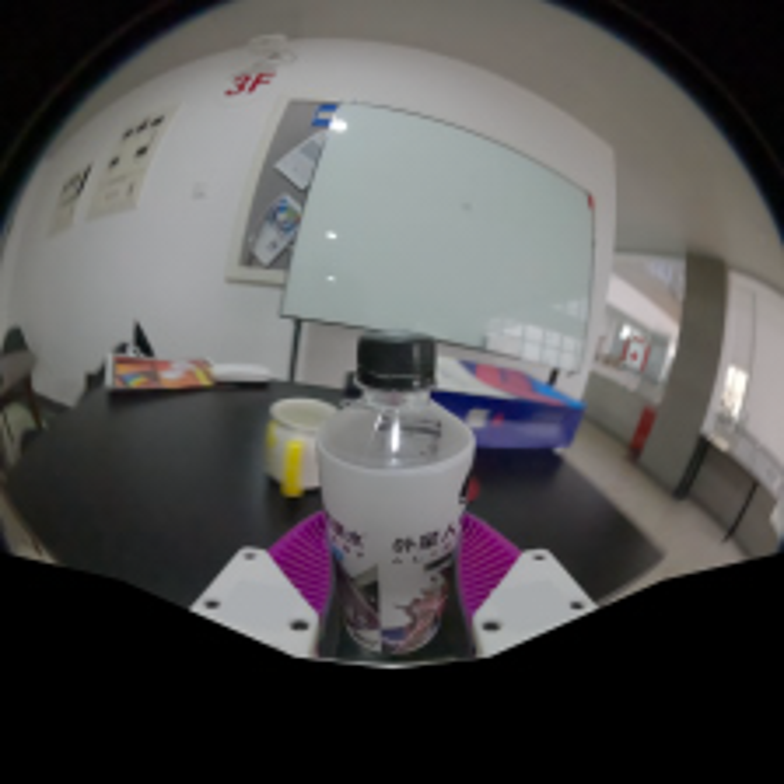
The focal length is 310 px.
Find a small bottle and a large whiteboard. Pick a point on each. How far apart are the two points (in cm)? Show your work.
Small bottle: at (393, 463), depth ≈ 9.1 cm
Large whiteboard: at (446, 232), depth ≈ 94.4 cm
Gap across the image ≈ 59.6 cm
Depth gap = 94.4 − 9.1 = 85.3 cm
Total distance = √(gap across the image² + depth gap²) = √(59.6² + 85.3²) = 104.1 cm
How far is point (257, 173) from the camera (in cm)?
103.4
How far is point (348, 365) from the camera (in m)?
1.414
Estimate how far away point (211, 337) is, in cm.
128.0
